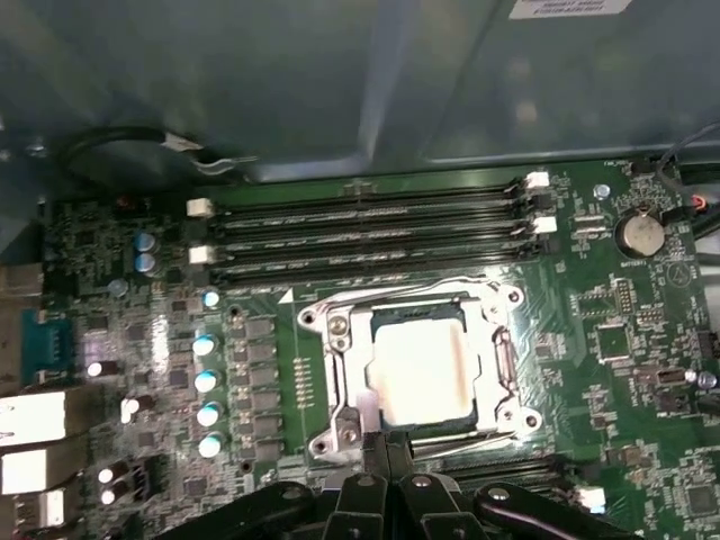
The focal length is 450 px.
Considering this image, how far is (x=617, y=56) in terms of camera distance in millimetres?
134

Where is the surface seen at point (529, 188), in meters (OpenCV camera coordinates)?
(0.077, -0.039, 0.200)

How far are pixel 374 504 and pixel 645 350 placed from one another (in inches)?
6.93

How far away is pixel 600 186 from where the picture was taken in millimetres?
216

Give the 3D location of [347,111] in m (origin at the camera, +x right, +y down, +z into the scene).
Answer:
(-0.004, -0.057, 0.156)

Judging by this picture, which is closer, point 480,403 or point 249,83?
point 249,83

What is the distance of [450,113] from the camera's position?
162 mm

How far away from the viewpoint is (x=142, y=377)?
191 millimetres

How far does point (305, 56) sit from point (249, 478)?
166mm

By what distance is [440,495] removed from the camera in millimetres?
100

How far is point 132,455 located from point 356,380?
0.100 metres

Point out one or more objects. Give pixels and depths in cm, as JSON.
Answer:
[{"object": "cpu", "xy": [421, 370], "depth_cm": 19.3}, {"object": "motherboard", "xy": [630, 370], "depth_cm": 20.8}]

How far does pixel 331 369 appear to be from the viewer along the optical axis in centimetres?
19.4

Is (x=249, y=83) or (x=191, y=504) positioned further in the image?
(x=191, y=504)

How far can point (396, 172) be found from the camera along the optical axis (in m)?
0.214

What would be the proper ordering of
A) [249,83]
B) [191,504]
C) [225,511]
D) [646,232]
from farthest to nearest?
[646,232]
[191,504]
[249,83]
[225,511]

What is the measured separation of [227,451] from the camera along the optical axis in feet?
0.627

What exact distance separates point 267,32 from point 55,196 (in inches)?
5.60
